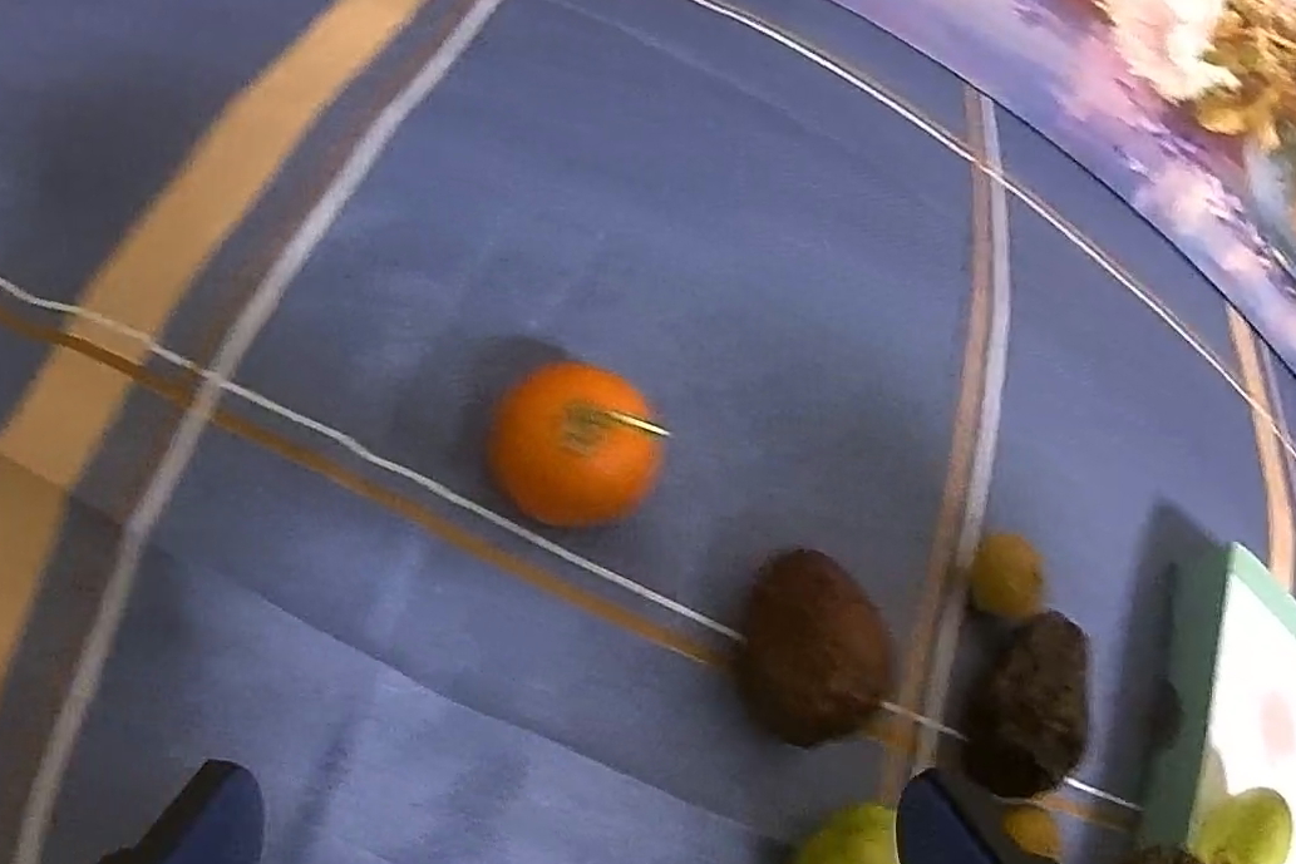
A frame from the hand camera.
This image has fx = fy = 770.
[request] How much jaw opening does the orange located at (573, 454) require (inches)? Leave out the unit.
[reply] 1.4
